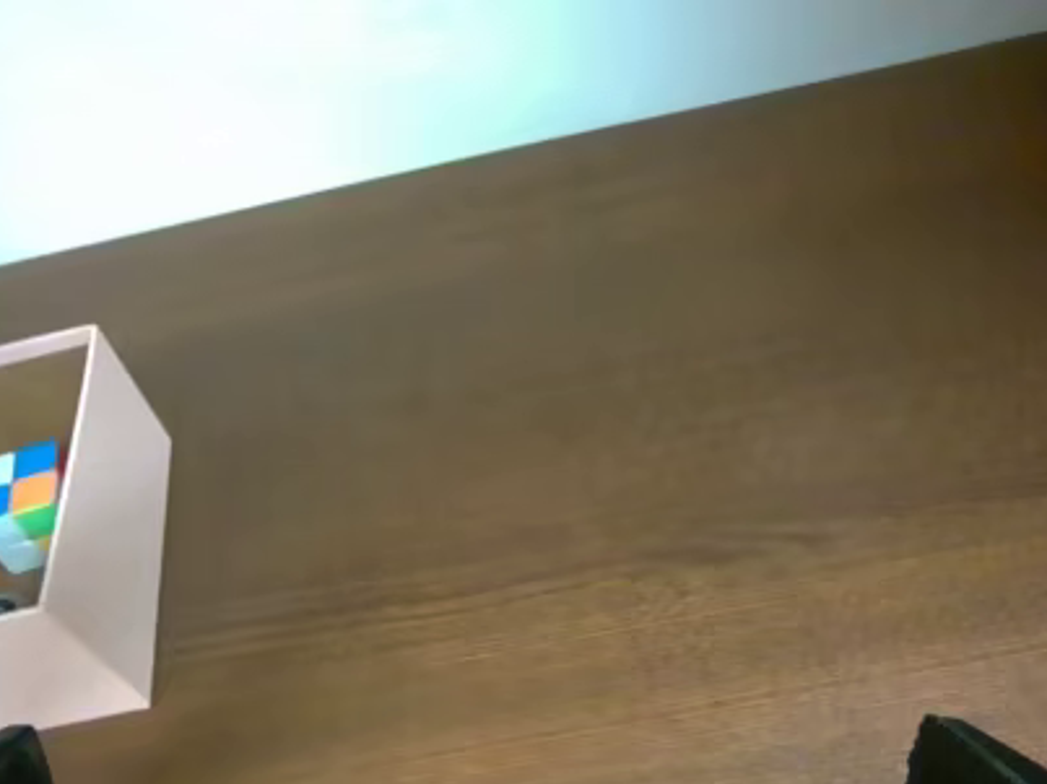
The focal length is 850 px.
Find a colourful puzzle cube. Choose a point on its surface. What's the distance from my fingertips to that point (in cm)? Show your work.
Where the fingertips would meet: at (455, 773), depth: about 9.5 cm
Colourful puzzle cube: at (11, 489), depth: about 47.1 cm
Forward = object depth - fingertip depth = 47.1 - 9.5 = 37.6 cm
Right of the fingertips: about -25.0 cm
Down from the fingertips: about -2.1 cm
Straight-line distance = sqrt(forward^2 + right^2 + down^2) = sqrt(37.6^2 + (-25.0)^2 + (-2.1)^2) = 45.2 cm
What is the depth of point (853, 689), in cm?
37.8
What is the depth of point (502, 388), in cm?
53.2
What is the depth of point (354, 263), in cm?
63.8
